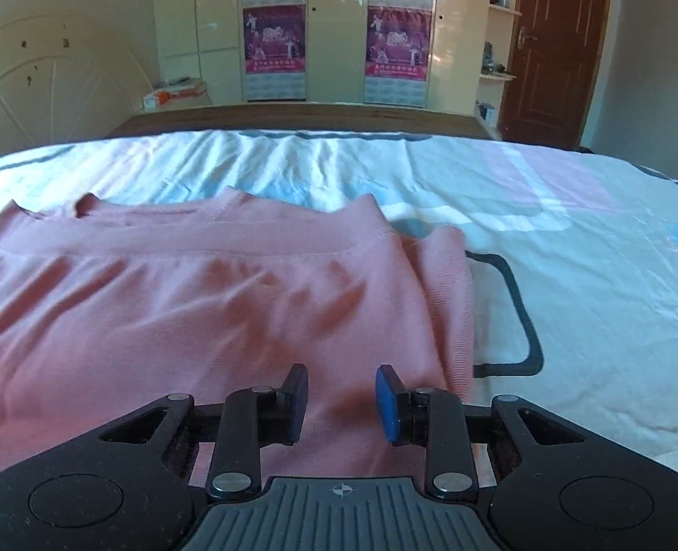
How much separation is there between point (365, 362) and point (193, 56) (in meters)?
2.546

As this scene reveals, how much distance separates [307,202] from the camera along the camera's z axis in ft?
1.063

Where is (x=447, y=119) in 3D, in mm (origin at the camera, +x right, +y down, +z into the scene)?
(514, -747, 1634)

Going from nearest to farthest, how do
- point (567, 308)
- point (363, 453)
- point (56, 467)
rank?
point (56, 467) → point (363, 453) → point (567, 308)

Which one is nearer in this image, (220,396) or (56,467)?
(56,467)

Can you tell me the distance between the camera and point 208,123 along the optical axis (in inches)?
62.96

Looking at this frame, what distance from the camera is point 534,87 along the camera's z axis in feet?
7.978

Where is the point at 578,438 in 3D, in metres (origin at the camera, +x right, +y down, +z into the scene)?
(0.051, 0.035, 0.063)

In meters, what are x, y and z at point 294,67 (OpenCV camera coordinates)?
(-0.279, -1.297, 2.087)

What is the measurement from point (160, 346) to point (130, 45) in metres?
2.301

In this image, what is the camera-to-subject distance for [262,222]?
28.8 centimetres

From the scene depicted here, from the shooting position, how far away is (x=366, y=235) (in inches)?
10.11

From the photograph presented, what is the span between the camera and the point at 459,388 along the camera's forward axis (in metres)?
0.168

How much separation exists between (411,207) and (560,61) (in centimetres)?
306.6

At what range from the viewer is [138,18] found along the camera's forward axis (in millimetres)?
1656

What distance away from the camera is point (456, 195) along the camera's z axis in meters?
0.335

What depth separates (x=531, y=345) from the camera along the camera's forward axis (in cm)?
20.4

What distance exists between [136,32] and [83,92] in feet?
2.246

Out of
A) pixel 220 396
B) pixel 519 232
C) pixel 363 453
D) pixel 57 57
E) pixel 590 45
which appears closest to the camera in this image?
pixel 363 453

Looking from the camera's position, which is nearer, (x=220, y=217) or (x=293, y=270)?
(x=293, y=270)

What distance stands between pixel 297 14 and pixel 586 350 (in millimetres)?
2361

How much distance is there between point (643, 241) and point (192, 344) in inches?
15.79

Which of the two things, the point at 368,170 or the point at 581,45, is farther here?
the point at 581,45
